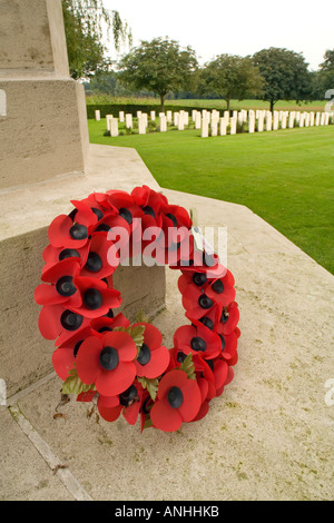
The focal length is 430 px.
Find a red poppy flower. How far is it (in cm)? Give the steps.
Pixel: (175, 402)
Opposite edges: (163, 430), (186, 374)
Size in the image = sqrt((186 - 163)^2 + (430 - 374)^2) = 61 px
Physical size: about 10.0 cm
Depth = focal length * physical size / size in the image = 430 * 10.0 / 61 = 70.5 cm
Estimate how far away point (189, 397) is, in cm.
72.4
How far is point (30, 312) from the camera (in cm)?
81.3
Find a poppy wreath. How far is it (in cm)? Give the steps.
Pixel: (119, 342)
Opposite edges: (90, 195), (179, 426)
Size in the image = sqrt((179 - 90)^2 + (426 - 195)^2) = 248 px
Physical size: about 41.4 cm
Depth = focal length * physical size / size in the image = 430 * 41.4 / 248 = 71.8 cm
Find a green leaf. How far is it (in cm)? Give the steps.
Pixel: (75, 384)
Opposite edges: (65, 381), (94, 388)
Size in the image = sqrt((94 - 65)^2 + (388 - 381)^2) = 30 px
Physical size: about 4.6 cm
Depth = focal length * physical size / size in the image = 430 * 4.6 / 30 = 65.9 cm
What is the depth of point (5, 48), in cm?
94.2
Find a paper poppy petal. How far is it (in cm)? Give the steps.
Pixel: (89, 359)
Opposite edges: (87, 383), (92, 336)
Size in the image = sqrt((92 - 87)^2 + (383 - 336)^2) = 47 px
Physical size: about 7.1 cm
Depth = focal length * physical size / size in the image = 430 * 7.1 / 47 = 65.0 cm
